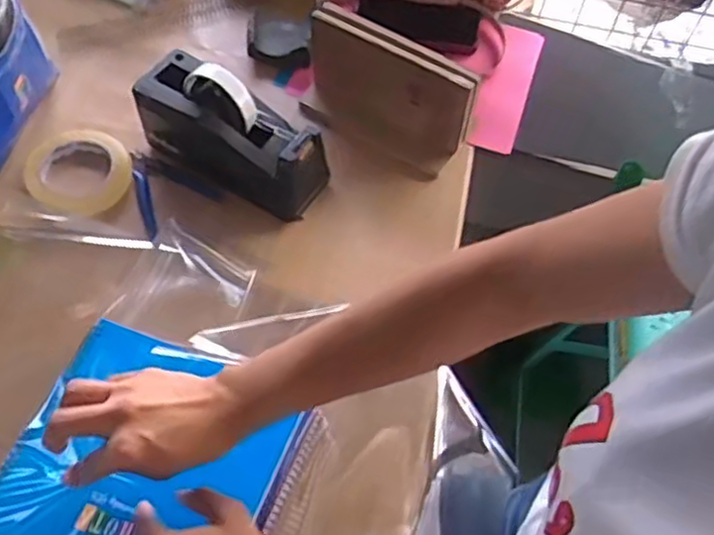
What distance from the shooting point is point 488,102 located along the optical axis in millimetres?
867

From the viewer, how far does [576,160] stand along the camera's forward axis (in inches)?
51.81

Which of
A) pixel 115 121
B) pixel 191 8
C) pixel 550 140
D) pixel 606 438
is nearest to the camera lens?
pixel 606 438

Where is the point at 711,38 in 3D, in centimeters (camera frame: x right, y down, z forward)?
(56.3, -36.5, 111.3)

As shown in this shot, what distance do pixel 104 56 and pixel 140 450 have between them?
610 millimetres

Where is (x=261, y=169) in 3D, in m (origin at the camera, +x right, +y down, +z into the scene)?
(-0.101, -0.103, 0.738)

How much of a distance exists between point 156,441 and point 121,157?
17.35 inches

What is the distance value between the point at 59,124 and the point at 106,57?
12.3cm

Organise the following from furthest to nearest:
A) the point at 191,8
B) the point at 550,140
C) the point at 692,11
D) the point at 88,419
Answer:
the point at 550,140, the point at 692,11, the point at 191,8, the point at 88,419

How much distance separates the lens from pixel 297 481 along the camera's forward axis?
631 millimetres

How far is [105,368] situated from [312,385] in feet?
0.715

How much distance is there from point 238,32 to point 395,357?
62.4 centimetres

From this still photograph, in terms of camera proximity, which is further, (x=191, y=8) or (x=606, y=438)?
(x=191, y=8)

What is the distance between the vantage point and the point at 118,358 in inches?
23.86

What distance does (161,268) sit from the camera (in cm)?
74.2

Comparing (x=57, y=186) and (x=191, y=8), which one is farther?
(x=191, y=8)

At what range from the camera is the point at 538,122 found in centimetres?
123.9

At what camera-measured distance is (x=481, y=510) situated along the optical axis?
756 mm

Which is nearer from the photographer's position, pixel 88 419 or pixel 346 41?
pixel 88 419

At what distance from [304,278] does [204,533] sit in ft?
1.025

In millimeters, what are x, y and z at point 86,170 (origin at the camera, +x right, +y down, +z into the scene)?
(-306, -109, 793)

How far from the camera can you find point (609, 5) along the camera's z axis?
109.2 centimetres

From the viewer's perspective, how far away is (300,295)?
2.357ft
